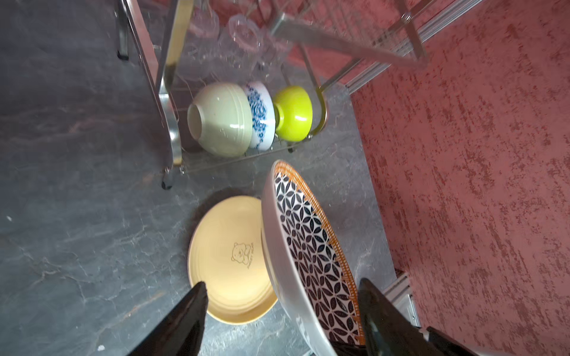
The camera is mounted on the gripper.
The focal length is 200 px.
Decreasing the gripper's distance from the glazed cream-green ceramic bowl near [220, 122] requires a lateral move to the left.
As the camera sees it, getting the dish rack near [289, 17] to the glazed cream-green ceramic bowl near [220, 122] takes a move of 8.9cm left, 0.4cm down and 17.7cm forward.
